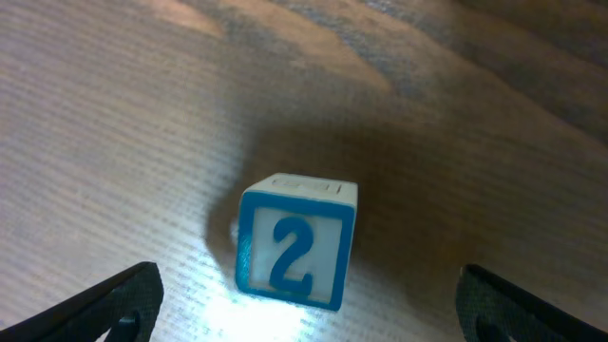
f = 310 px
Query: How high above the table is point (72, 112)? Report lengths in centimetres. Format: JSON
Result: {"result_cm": 0.0}
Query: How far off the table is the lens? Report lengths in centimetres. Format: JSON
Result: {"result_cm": 10.4}
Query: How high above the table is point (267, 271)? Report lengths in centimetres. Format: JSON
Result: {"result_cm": 3.0}
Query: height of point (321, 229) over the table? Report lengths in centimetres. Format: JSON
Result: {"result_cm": 3.1}
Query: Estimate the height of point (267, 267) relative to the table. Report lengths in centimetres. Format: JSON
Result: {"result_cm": 3.0}
